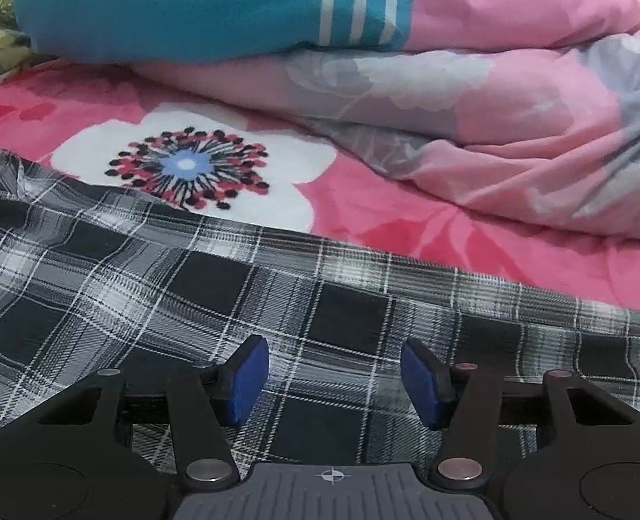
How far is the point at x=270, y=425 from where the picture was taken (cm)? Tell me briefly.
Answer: Depth: 14.3 centimetres.
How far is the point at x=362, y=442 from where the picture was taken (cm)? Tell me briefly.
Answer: Depth: 14.3 centimetres.
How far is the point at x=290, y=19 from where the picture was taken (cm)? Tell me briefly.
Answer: Depth: 31.5 centimetres.
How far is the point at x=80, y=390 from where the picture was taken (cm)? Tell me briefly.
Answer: Depth: 8.3 centimetres.
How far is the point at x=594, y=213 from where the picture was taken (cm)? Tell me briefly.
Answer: Depth: 29.5 centimetres.
